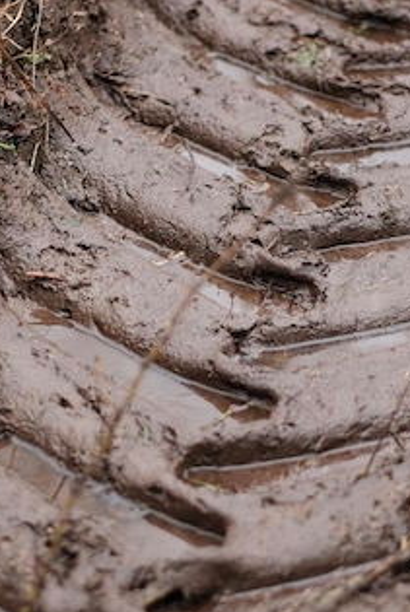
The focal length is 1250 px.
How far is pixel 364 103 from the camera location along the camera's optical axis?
4.29 m

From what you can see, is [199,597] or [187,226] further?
[187,226]

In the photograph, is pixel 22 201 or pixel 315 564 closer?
pixel 315 564

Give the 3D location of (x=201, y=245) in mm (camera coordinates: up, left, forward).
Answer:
(186, 12, 3872)

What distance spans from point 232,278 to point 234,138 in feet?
1.82

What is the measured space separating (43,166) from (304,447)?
1279mm

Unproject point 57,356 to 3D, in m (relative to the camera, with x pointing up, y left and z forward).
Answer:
(-0.14, 0.42, 3.57)

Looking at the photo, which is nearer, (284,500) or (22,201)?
(284,500)

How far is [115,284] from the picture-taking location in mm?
3752

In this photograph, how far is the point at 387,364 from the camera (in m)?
3.56

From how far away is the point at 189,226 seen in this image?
3897mm

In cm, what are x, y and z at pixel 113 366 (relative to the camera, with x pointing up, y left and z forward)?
(-17, 26, 361)

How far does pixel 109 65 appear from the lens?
4305mm

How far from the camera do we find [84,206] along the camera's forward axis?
13.0ft

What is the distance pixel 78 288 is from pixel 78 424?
1.60 ft

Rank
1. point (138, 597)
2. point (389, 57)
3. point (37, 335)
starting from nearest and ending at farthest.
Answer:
point (138, 597) → point (37, 335) → point (389, 57)

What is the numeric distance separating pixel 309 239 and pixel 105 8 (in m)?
1.16

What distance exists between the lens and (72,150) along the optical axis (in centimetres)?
405

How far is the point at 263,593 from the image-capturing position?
10.3 ft

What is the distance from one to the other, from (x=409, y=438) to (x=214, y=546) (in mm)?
618

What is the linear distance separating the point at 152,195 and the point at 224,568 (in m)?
1.32

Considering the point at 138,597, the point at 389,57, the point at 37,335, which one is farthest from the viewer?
the point at 389,57

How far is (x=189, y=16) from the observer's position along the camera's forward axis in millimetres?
4483
